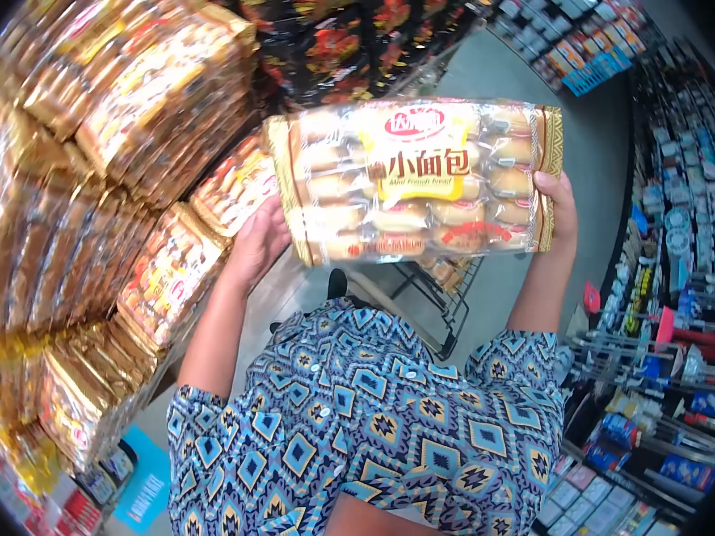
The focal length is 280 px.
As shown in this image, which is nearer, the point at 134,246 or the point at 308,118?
the point at 308,118

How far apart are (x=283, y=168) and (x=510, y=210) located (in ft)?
0.888

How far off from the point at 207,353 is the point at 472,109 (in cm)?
45.9

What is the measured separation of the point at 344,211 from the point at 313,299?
1168 millimetres

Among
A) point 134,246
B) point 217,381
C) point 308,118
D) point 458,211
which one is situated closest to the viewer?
point 308,118

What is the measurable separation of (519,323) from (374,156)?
0.335 metres

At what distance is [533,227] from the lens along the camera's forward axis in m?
0.283

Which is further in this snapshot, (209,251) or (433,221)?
(209,251)

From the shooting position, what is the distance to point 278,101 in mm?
614

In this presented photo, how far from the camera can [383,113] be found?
0.253 meters

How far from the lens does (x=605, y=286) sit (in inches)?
76.79

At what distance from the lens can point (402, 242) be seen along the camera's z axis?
1.040 feet

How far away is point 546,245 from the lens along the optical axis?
290mm

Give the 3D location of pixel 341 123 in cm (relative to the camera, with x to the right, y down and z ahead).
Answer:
(-1.7, -15.3, 26.2)

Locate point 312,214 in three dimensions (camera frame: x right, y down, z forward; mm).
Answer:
(-52, -62, 313)

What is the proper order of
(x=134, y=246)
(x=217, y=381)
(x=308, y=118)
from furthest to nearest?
(x=134, y=246), (x=217, y=381), (x=308, y=118)

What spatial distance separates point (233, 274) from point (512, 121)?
382 millimetres

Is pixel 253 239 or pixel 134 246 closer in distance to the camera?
pixel 253 239

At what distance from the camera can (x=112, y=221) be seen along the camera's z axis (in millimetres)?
366

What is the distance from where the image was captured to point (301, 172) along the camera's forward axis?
0.940 ft

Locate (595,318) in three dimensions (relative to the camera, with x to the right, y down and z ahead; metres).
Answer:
(2.399, 0.511, 1.955)

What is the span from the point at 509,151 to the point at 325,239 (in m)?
0.236

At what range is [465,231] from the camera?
0.973ft
